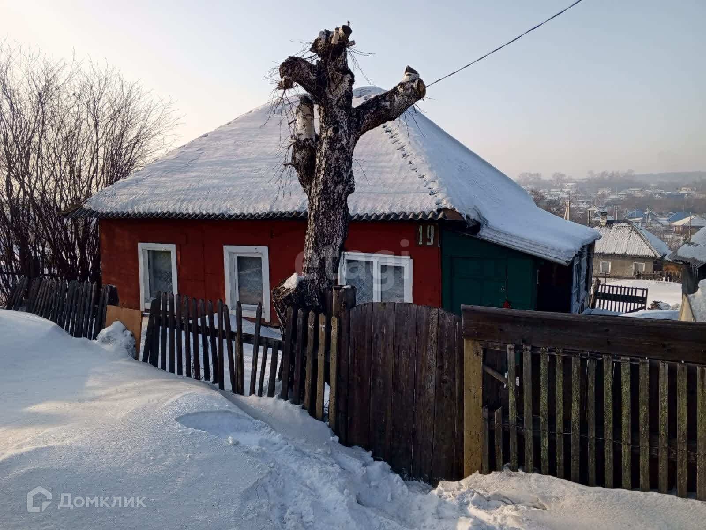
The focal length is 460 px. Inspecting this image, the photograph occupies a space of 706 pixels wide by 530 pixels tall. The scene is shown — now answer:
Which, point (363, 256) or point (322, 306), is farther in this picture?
point (363, 256)

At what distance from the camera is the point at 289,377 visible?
15.7 ft

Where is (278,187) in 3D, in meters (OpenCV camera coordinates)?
(-1.60, -1.65, 9.89)

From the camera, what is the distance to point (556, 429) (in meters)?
3.43

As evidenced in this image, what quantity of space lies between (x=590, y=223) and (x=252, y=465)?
201ft

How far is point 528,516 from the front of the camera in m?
2.97

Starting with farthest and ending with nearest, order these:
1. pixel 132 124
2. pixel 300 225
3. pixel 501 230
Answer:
pixel 132 124 > pixel 300 225 > pixel 501 230

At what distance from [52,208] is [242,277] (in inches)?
273

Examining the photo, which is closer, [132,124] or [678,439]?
[678,439]

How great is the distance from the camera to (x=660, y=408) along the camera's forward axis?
10.3 ft

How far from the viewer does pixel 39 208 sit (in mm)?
12977

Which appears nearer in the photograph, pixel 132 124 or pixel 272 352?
pixel 272 352

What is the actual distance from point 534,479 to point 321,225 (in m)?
3.10

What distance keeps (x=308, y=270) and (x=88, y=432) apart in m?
2.55

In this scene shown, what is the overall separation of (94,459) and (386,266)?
653cm

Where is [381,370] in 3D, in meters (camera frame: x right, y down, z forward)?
(0.27, 0.97, 4.26)

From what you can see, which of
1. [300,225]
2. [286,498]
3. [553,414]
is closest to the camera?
[286,498]

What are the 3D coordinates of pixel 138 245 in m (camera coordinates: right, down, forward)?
(-5.22, -0.48, 11.29)

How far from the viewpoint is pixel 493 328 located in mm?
3648

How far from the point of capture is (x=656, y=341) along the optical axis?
3162 millimetres

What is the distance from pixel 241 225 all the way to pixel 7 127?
8.35 metres

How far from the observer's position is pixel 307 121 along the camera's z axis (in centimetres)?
525

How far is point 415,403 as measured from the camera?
4.11 metres
